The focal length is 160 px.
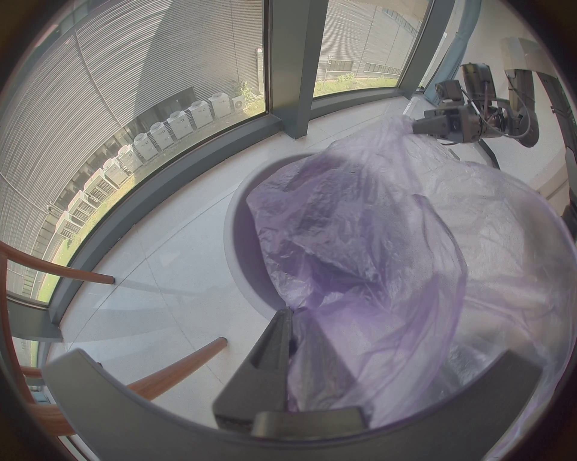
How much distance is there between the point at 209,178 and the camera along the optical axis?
0.46 metres

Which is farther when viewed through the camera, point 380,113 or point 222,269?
point 380,113

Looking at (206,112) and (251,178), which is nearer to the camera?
(251,178)

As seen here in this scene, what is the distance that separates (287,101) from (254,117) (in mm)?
152

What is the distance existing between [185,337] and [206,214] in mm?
328

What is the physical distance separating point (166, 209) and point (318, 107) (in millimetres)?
717

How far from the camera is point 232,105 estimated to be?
41.6cm

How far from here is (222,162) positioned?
18.93 inches

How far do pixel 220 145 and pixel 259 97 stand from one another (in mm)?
232

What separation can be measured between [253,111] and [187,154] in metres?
0.28

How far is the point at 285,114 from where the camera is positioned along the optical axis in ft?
1.53

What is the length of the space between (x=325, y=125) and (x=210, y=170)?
50.8 cm

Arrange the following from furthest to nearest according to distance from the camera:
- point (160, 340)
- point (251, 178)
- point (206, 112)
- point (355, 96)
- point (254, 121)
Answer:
point (355, 96) → point (254, 121) → point (206, 112) → point (160, 340) → point (251, 178)

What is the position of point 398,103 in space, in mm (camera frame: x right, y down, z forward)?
(850, -987, 832)

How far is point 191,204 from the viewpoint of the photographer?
0.42 meters

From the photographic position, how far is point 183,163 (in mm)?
416

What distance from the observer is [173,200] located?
421 mm

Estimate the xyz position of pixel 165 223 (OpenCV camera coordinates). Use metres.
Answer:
(-0.365, -0.022, 0.392)

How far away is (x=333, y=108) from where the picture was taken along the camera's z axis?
62.5cm

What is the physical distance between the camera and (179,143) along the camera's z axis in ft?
1.31

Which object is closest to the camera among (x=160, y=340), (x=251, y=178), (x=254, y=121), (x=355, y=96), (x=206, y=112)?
(x=251, y=178)

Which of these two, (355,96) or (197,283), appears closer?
(197,283)

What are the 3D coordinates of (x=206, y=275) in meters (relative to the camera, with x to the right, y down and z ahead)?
(-0.202, 0.110, 0.352)
